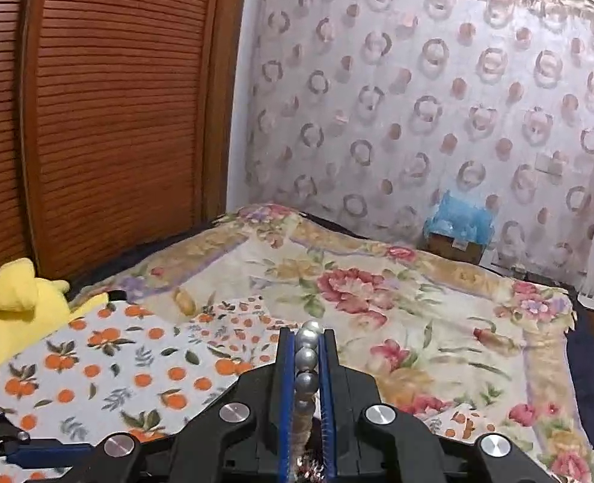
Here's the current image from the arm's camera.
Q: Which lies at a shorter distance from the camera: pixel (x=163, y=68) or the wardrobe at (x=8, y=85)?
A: The wardrobe at (x=8, y=85) sits closer.
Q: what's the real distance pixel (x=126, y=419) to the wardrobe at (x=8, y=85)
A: Looks like 0.83 m.
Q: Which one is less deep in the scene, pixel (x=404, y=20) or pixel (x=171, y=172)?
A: Pixel (x=171, y=172) sits closer.
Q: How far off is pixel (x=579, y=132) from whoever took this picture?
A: Depth: 1.45 m.
